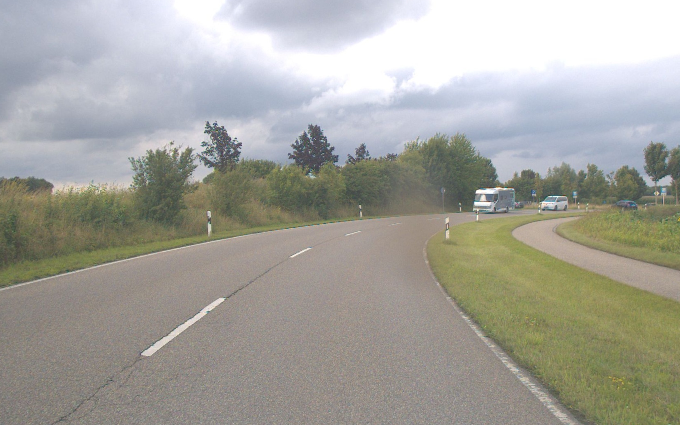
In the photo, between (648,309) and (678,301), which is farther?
(678,301)

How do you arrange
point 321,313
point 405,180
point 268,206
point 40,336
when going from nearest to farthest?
point 40,336 < point 321,313 < point 268,206 < point 405,180

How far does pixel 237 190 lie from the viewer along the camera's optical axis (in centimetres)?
3596

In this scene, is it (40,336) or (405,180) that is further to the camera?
(405,180)

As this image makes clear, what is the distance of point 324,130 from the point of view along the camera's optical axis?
228 ft

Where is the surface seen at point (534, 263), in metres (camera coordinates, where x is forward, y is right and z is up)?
(17.02, 5.00, -1.24)

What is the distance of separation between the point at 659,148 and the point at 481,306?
6976 centimetres

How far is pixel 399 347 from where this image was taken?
711cm

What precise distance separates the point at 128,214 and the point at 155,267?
11.2 m

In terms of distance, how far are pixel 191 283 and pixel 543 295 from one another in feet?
20.4

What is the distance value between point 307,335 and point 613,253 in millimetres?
16970

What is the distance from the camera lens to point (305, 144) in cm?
6995

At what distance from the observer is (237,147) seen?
50020 mm

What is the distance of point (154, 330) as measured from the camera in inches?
307

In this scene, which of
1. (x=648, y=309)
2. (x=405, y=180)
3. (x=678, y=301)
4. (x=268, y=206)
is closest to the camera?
(x=648, y=309)

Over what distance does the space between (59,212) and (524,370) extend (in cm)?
1788

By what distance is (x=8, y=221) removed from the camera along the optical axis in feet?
52.9

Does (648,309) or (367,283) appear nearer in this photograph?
(648,309)

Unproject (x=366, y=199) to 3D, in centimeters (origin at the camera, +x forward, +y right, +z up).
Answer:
(6167, 250, 114)

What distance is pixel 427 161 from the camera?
7864cm

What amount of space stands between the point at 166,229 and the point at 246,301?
18.0 m

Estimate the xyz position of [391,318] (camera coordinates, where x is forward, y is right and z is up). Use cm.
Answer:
(889, 69, -136)

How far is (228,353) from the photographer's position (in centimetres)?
672
